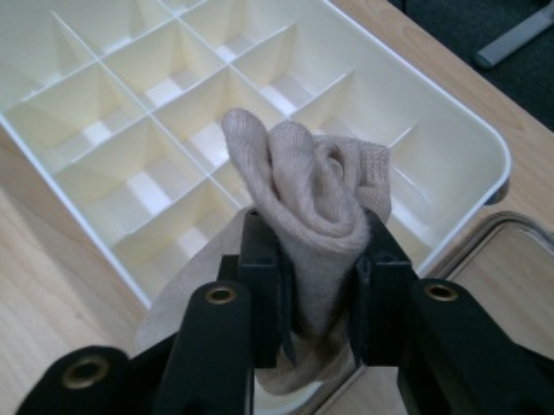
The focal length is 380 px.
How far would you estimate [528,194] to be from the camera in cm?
28.4

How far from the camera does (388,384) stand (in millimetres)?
223

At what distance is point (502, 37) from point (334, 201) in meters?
1.52

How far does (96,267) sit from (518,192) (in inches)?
12.05

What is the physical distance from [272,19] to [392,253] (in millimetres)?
266

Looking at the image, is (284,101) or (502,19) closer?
(284,101)

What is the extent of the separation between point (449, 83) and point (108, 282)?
1.016ft

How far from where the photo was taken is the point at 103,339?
224mm

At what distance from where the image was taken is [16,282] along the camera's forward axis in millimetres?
232

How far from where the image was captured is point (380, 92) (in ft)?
0.83

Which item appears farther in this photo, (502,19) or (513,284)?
(502,19)

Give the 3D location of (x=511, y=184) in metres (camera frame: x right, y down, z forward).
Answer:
(0.179, -0.018, 0.286)

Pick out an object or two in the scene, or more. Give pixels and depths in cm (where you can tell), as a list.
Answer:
- rolled beige sock [315, 203]
- divided tray [12, 40]: 25.4 cm

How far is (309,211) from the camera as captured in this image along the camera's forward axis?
0.08 m

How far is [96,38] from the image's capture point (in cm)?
29.5

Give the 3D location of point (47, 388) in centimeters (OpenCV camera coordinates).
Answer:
(-3.2, 2.5, 5.2)

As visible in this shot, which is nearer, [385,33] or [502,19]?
[385,33]

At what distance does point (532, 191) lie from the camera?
286 millimetres
